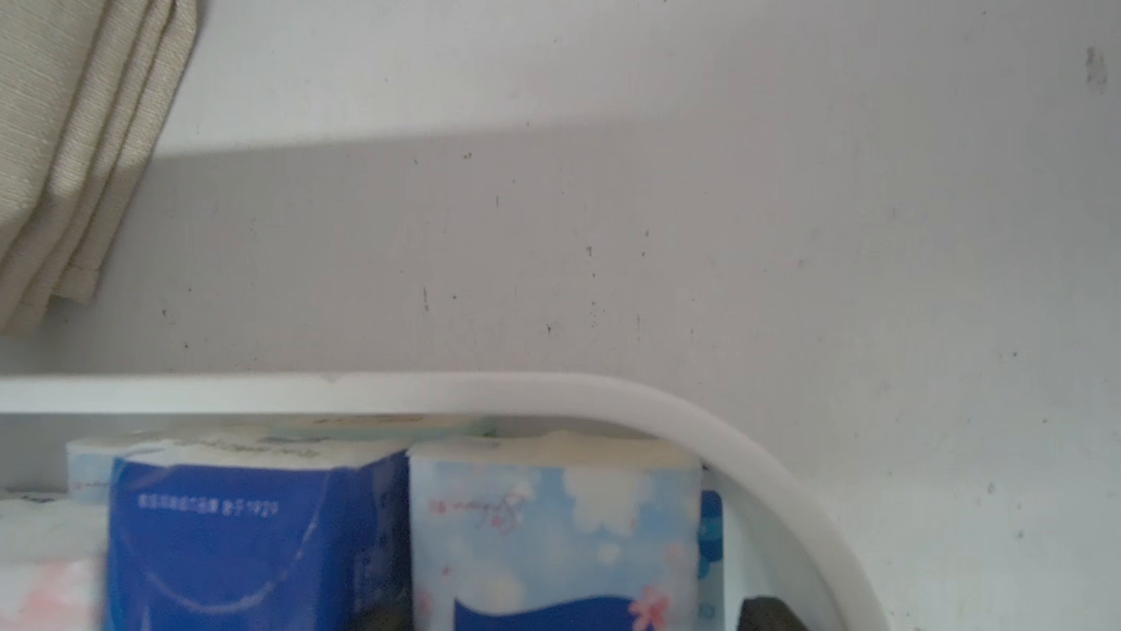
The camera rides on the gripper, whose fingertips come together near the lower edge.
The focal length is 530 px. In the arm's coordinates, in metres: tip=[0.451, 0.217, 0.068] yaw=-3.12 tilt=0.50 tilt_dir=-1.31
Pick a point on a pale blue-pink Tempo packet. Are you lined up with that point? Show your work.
Pale blue-pink Tempo packet: at (554, 546)
Where the gripper would land: (554, 619)
Gap right in the picture ~ 0.002 m
Gap up in the picture ~ 0.021 m
Picture right, in the arm's axes = (cos(yaw), sin(yaw)) = (cos(-3.12), sin(-3.12)) = (-1.000, -0.022)
Picture up, in the arm's axes = (-sin(yaw), cos(yaw)) = (0.022, -1.000)
Move = gap right * picture right + gap up * picture up = 0.002 * (-1.000, -0.022) + 0.021 * (0.022, -1.000) = (-0.002, -0.021) m
Goal = tip + move = (0.451, 0.217) + (-0.002, -0.021) = (0.449, 0.196) m
Length of the move = sqrt((-0.002)**2 + (-0.021)**2) = 0.021 m
Lined up (within 0.02 m)? 0.021 >= 0.02, so no
